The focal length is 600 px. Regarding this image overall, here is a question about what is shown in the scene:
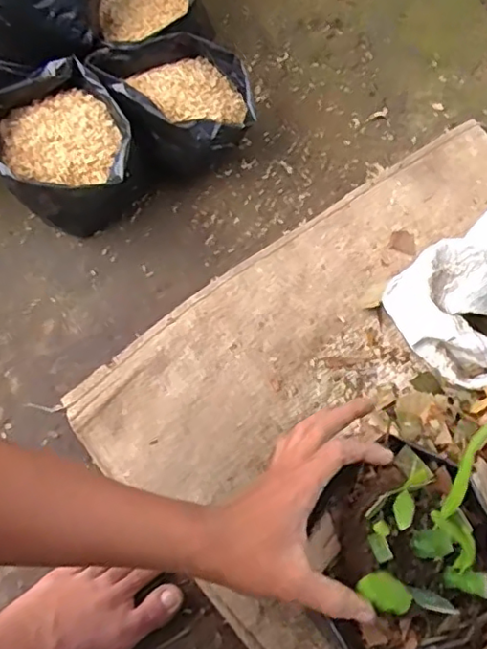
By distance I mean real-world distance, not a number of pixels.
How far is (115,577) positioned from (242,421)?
17.8 centimetres

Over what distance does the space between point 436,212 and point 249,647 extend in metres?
0.502

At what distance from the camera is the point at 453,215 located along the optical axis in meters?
0.699

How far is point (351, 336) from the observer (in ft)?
2.176

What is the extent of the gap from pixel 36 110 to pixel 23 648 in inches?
20.19

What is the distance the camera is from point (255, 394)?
0.645 metres

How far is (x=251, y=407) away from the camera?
25.17 inches

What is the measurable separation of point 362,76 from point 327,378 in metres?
0.449

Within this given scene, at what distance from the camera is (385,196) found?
0.718m

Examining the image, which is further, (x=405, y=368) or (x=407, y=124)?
(x=407, y=124)

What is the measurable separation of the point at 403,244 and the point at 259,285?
18.1 centimetres

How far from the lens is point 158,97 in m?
0.671

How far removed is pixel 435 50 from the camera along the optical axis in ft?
2.583

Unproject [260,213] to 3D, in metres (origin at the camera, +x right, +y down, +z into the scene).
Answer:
(0.027, -0.141, 0.727)

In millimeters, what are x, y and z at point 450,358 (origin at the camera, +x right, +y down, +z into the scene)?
(214, 32, 589)

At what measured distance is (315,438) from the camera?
45.2 centimetres

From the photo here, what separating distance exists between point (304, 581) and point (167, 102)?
0.514 metres

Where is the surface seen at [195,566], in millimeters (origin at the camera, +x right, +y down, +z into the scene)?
(-27, 160, 429)

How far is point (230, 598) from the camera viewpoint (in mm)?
567
